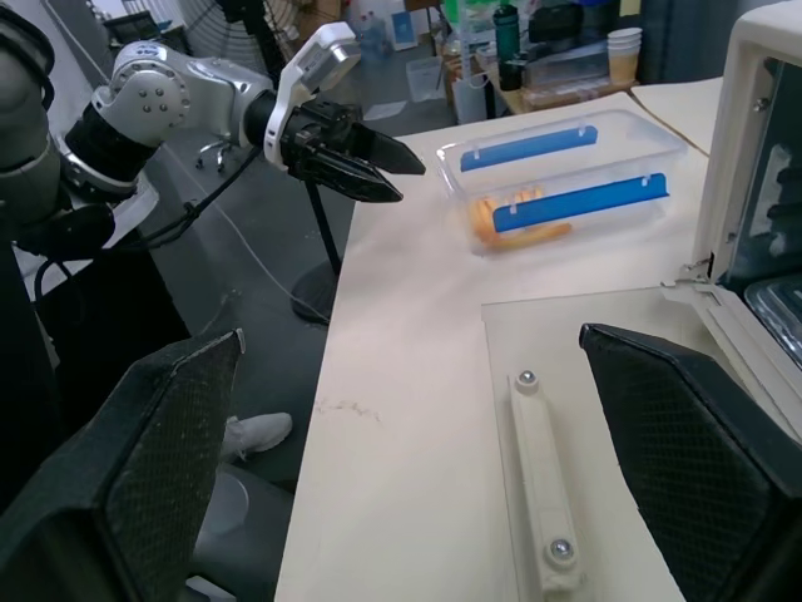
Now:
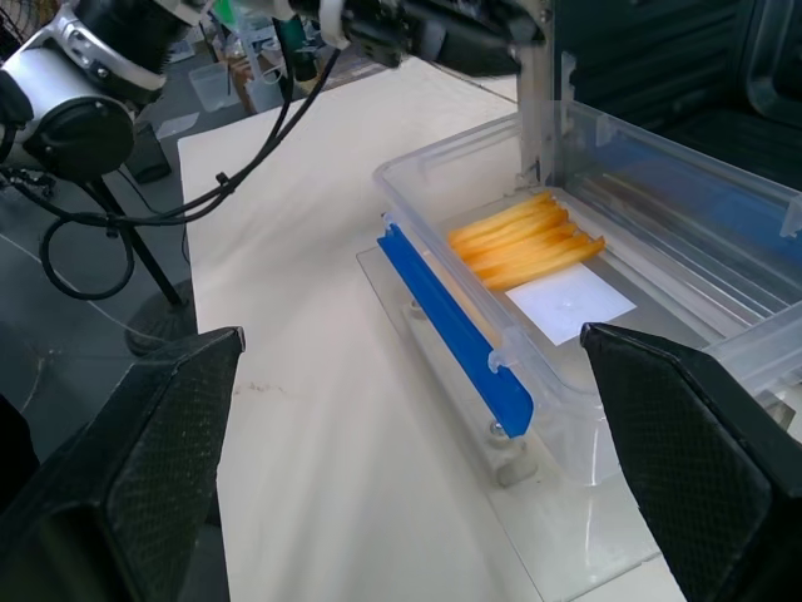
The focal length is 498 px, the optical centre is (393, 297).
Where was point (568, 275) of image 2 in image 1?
hidden
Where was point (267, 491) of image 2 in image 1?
[329, 515]
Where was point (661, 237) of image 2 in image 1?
out of view
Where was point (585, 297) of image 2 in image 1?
hidden
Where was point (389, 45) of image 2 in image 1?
moved
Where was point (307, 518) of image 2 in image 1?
[353, 558]
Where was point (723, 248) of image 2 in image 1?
out of view
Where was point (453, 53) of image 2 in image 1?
moved
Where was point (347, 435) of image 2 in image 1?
[416, 490]
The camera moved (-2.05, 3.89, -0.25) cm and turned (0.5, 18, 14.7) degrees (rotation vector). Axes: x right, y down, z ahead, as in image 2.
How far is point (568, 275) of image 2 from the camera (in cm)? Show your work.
Match in image 1: hidden, so can't triangulate
Depth by eye: about 30.1 cm
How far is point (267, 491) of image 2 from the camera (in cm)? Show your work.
Match in image 1: (329, 515)
Lens distortion: small
Without the rotation = (329, 515) rotated by (-0.5, -18, -14.7) degrees = (225, 568)
Disparity in y = 568 - 491 = 77 px
Pixels from centre = 568 - 297 = 271 px
Depth = (focal length * move down - pixels from centre * move ahead) / disparity = (498 * 3.89 - 271 * (-0.25)) / 77 = (1937.22 - (-67.75)) / 77 = 2004.97 / 77 = 26.0 cm
